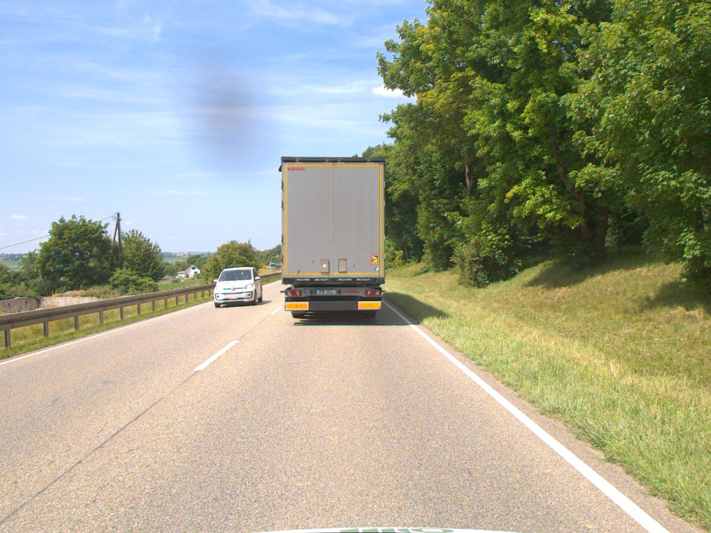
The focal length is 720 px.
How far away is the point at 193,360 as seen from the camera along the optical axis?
37.9 feet

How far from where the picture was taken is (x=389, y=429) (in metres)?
6.62

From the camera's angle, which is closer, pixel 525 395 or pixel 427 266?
pixel 525 395

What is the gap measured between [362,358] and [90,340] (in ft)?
27.1

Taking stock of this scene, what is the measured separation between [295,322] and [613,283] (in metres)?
11.3

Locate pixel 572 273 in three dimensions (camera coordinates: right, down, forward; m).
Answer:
(8.72, 0.28, 28.76)

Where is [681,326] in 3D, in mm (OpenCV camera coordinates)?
(6947, 1225, 15245)

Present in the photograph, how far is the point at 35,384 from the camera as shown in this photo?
996cm

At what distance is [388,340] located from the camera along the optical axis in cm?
1419

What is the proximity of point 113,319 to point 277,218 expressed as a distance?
9828 millimetres

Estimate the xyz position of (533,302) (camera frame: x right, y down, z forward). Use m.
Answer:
(5.93, 1.13, 23.88)

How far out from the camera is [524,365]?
9623 mm

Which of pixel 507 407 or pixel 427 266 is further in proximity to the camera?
pixel 427 266

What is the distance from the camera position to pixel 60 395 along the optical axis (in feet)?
29.0

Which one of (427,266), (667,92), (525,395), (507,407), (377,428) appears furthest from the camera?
(427,266)

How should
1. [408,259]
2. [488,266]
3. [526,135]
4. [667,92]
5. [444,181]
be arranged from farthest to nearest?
[408,259] → [444,181] → [488,266] → [526,135] → [667,92]

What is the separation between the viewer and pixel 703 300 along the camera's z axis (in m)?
16.9

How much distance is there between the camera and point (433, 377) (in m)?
9.64

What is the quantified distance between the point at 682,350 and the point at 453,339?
161 inches

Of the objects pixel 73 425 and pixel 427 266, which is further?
pixel 427 266

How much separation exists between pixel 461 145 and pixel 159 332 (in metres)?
22.6

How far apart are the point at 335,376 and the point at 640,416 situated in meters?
4.40

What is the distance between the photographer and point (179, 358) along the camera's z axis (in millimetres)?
11971
